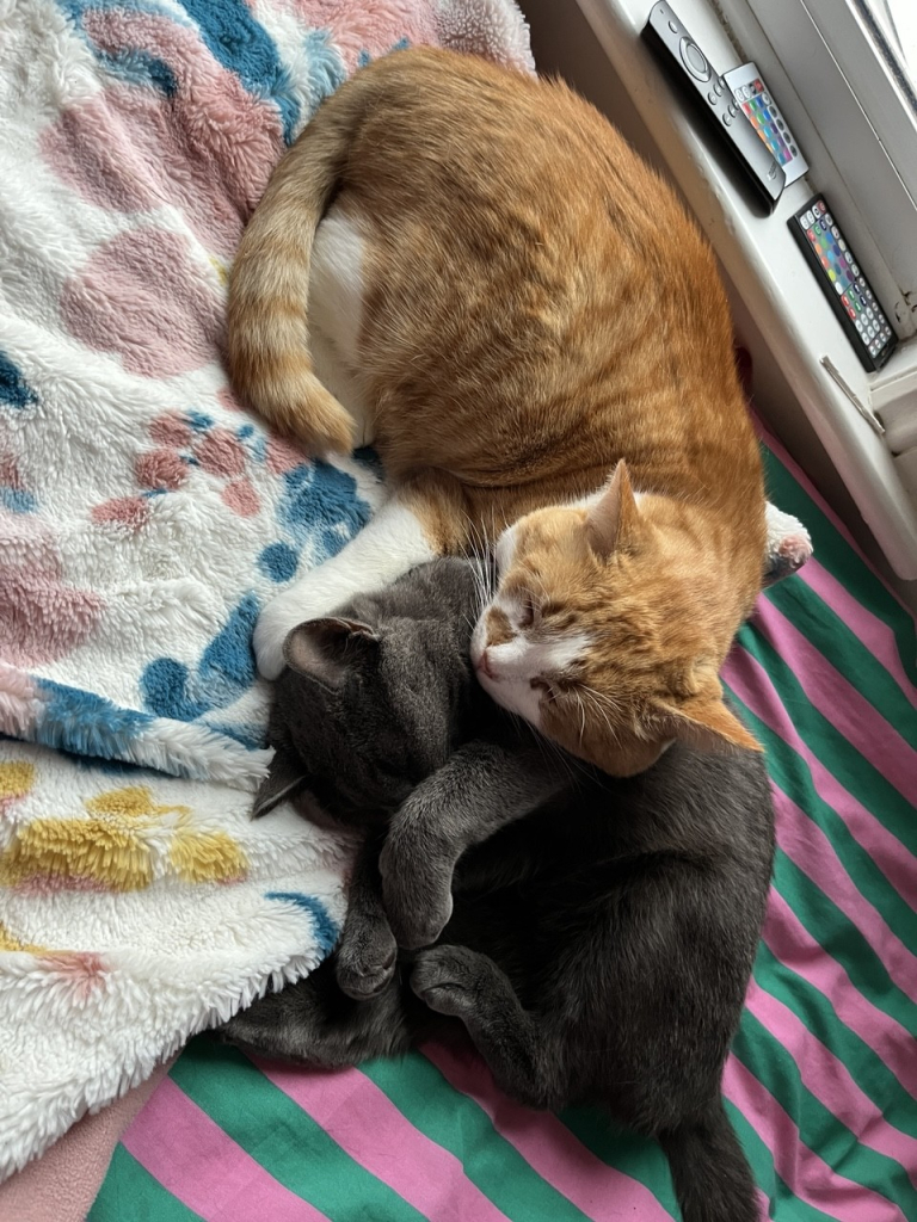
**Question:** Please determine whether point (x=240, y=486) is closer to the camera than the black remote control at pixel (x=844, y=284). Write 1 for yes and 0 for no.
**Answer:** 1

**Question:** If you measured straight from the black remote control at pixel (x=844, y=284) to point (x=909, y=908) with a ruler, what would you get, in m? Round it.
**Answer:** 0.39 meters

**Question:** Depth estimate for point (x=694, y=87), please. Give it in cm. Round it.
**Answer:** 73 centimeters

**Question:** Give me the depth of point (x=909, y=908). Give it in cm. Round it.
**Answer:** 74 centimeters

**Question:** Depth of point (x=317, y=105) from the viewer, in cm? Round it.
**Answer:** 65 centimeters

